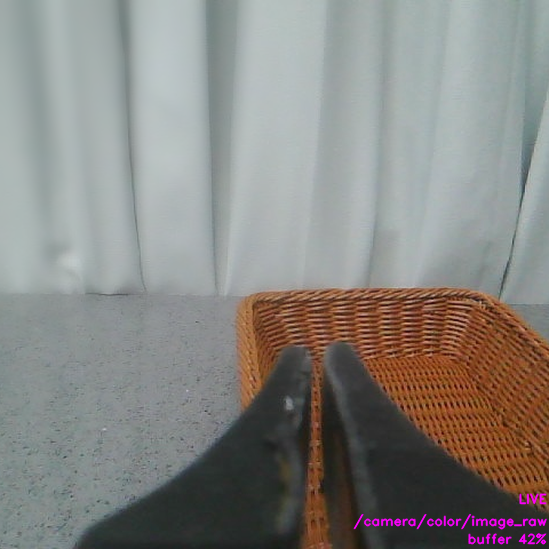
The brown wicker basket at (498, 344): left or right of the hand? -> right
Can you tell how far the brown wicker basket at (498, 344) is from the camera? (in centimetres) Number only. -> 48.8
